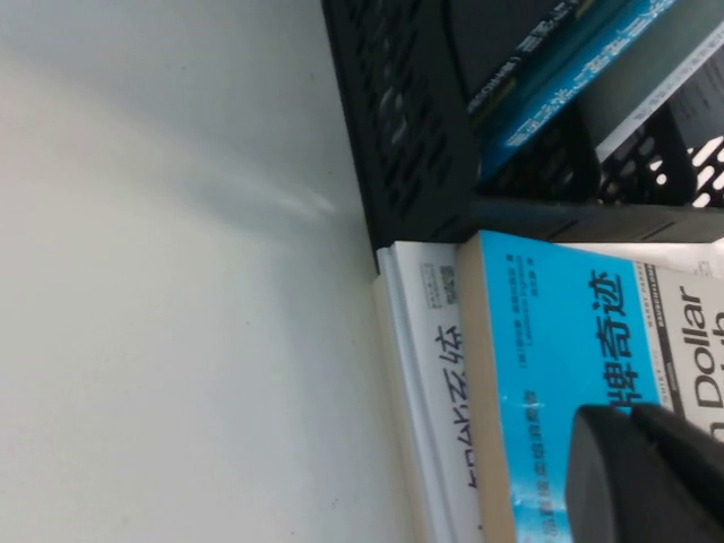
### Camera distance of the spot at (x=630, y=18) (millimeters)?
I'd estimate 280mm.

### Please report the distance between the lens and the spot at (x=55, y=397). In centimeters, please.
The spot at (x=55, y=397) sits about 30.3cm away.

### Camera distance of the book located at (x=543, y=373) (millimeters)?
I'd say 341mm.

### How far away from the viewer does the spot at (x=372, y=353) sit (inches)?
It's 15.2in away.

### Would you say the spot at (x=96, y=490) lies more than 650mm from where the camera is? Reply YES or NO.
NO.

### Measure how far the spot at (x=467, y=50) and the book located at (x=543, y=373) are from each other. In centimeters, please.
They're about 16.5cm apart.

